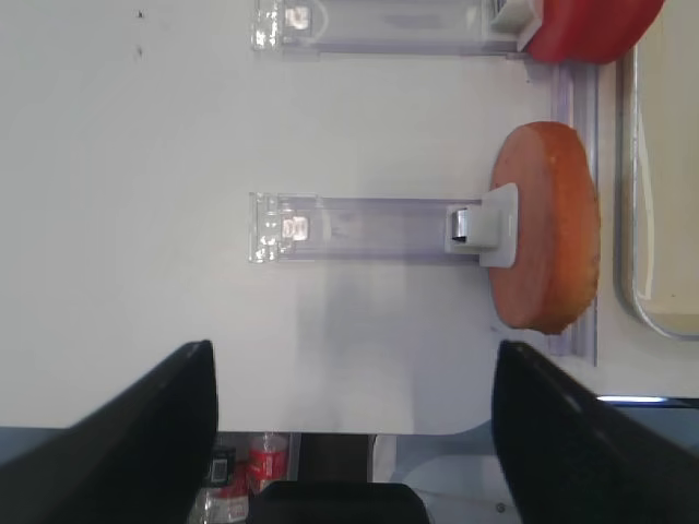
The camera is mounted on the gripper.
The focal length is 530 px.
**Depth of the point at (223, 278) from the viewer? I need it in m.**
about 0.292 meters

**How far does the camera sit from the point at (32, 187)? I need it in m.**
about 0.291 meters

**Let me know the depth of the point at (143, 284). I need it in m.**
about 0.292 meters

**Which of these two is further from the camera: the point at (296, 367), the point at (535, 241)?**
the point at (296, 367)

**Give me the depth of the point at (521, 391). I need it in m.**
about 0.102 meters

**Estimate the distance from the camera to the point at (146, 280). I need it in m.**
about 0.292 meters

